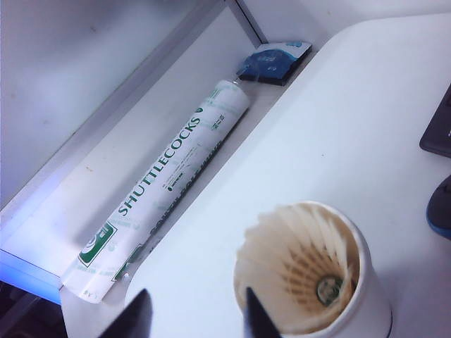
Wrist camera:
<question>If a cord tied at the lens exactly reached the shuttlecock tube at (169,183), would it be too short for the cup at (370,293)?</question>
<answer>no</answer>
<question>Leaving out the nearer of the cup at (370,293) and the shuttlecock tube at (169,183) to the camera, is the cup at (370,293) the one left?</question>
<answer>no</answer>
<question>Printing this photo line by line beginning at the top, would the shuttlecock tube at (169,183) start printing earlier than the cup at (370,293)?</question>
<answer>yes</answer>
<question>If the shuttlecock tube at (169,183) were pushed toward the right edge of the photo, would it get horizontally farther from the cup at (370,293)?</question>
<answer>no</answer>
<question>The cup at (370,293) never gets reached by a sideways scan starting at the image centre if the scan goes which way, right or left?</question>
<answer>left</answer>
